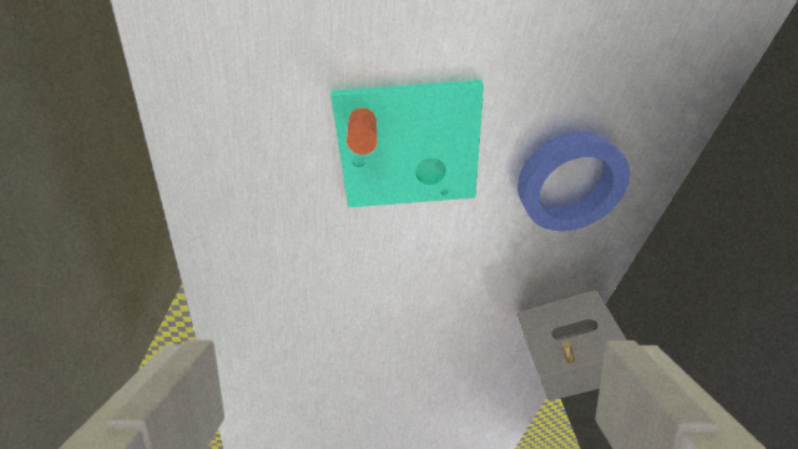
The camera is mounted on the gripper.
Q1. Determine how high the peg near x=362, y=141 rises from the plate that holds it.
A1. Approx. 0.042 metres

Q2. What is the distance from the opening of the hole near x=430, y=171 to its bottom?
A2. Approx. 0.011 metres

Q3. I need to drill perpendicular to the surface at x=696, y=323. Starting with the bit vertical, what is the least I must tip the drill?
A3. Approx. 90 deg

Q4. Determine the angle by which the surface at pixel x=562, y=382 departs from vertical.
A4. Approx. 90 deg

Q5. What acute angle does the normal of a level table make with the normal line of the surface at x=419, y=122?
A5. Approx. 0 deg

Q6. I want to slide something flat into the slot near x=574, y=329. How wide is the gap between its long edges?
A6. Approx. 0.019 metres

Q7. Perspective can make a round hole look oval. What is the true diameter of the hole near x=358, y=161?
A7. Approx. 0.013 metres

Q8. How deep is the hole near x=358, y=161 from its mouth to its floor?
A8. Approx. 0.003 metres

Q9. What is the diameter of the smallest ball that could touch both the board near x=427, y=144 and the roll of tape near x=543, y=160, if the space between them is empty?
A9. Approx. 0.048 metres

